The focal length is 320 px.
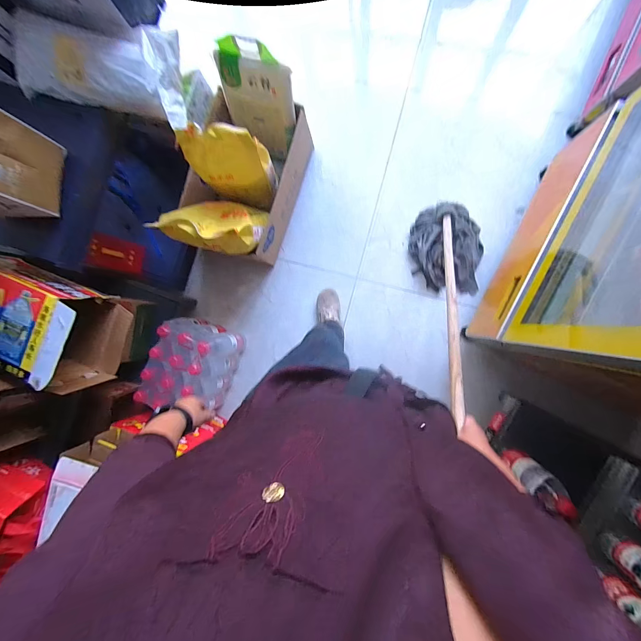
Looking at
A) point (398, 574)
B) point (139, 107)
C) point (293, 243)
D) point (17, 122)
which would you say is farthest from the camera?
point (293, 243)

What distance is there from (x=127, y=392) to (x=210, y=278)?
22.52 inches

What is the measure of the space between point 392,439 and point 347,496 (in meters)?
0.060

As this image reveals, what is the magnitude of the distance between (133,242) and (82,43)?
0.691 m

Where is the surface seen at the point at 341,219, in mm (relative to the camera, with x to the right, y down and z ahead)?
(93, -433, 1348)

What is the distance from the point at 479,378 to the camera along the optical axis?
1.250 metres

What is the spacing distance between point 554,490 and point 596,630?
0.904m

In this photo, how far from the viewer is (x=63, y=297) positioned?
773 millimetres

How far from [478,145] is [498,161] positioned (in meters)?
0.124

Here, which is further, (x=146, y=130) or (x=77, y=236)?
(x=146, y=130)

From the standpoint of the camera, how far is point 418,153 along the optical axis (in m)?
1.373

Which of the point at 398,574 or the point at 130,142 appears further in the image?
the point at 130,142

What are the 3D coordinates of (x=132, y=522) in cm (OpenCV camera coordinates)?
(-10.3, 11.1, 17.2)

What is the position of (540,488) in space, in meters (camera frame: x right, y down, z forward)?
(0.626, 0.478, 0.904)

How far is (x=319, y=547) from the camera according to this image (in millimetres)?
165

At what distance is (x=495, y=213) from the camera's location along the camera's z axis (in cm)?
130.6

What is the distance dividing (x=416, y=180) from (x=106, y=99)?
1103 millimetres

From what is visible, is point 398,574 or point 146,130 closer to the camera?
point 398,574

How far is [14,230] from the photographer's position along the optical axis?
2.828 ft

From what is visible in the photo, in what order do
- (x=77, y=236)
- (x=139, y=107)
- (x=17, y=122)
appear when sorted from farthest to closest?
1. (x=77, y=236)
2. (x=139, y=107)
3. (x=17, y=122)

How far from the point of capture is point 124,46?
775 millimetres

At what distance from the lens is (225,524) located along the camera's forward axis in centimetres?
17.0

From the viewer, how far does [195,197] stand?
4.031 feet
